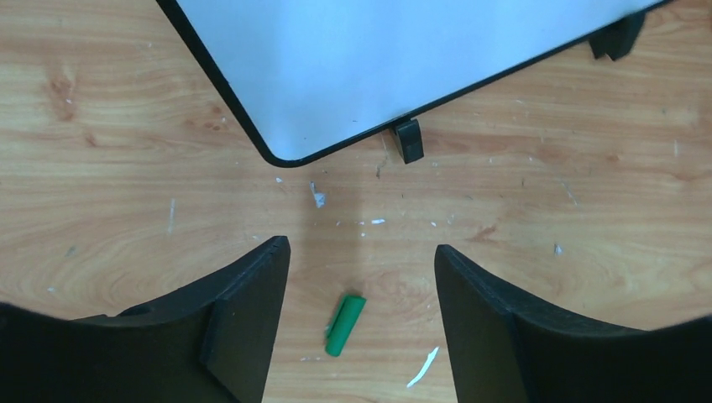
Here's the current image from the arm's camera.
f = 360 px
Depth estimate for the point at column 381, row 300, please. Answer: Maybe 243 millimetres.
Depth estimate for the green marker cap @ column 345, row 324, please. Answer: Maybe 232 millimetres.
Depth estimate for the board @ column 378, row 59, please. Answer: Maybe 173 millimetres.
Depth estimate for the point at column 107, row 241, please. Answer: Maybe 223 millimetres.
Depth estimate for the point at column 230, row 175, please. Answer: Maybe 230 millimetres.
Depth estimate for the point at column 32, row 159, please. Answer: Maybe 217 millimetres.
